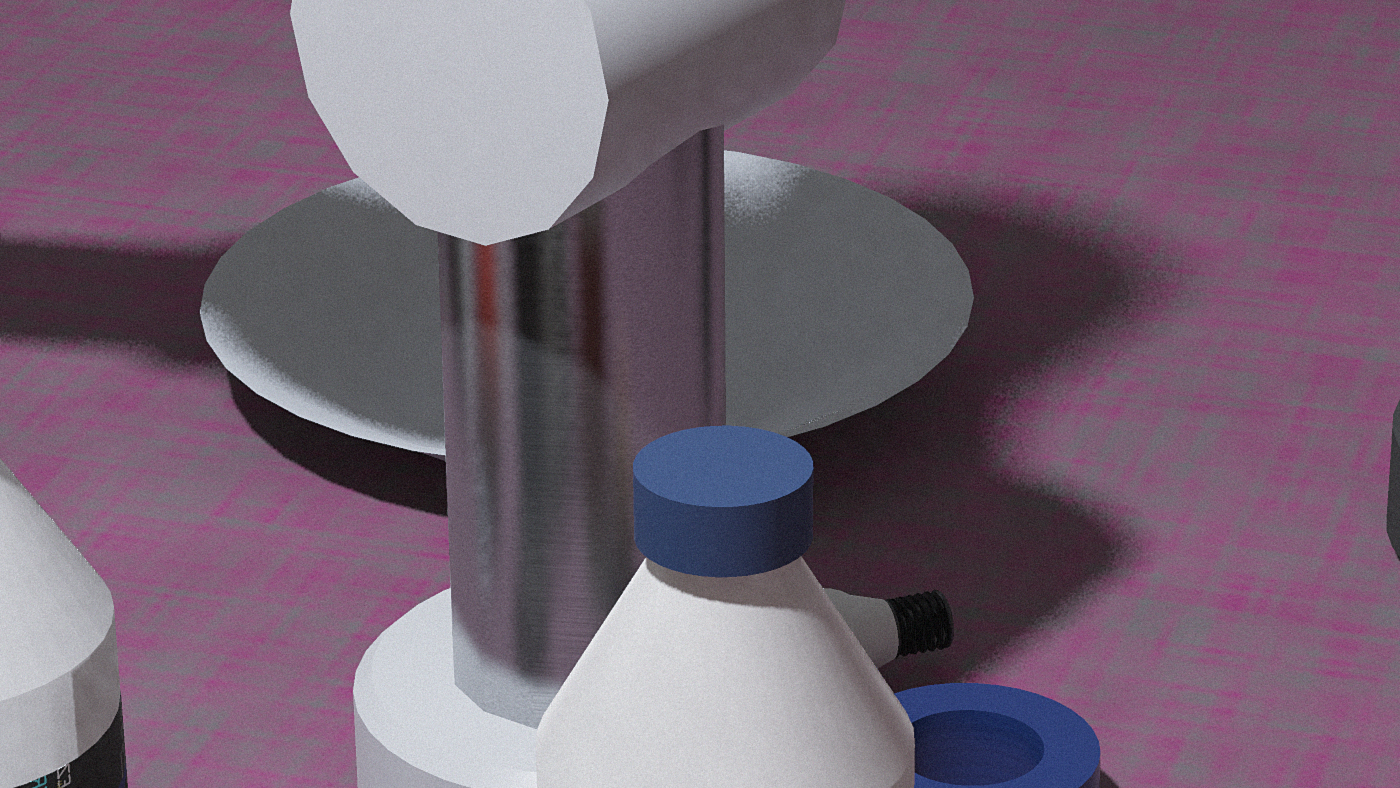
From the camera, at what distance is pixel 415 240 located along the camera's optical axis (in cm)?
122.9

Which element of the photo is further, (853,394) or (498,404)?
(853,394)

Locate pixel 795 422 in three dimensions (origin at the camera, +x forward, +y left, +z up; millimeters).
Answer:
(1133, -24, -7)

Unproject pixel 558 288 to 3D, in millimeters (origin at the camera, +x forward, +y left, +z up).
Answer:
(902, 28, 21)

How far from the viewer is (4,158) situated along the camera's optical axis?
1316 mm

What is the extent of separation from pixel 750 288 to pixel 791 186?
0.037m

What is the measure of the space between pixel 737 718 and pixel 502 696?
0.678 feet

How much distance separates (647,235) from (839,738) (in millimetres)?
173

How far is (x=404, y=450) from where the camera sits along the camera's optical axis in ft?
3.750

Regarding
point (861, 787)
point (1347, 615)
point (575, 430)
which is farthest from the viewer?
point (1347, 615)

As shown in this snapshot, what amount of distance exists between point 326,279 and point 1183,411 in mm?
230

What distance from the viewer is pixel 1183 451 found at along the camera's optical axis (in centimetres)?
113.9

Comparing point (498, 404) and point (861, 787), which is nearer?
point (861, 787)

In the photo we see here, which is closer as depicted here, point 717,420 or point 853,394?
point 717,420

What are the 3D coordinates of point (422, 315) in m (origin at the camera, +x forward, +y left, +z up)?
(1.206, 0.074, 0.021)

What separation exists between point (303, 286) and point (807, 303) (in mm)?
133

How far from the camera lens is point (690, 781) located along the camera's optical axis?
748mm

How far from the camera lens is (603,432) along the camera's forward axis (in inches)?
36.06

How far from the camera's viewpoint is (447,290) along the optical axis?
0.921 metres

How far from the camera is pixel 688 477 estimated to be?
0.750 meters

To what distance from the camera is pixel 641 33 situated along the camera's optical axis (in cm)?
86.2

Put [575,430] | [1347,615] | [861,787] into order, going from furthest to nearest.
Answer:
[1347,615], [575,430], [861,787]

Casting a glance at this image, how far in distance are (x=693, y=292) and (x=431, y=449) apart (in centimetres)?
18.8
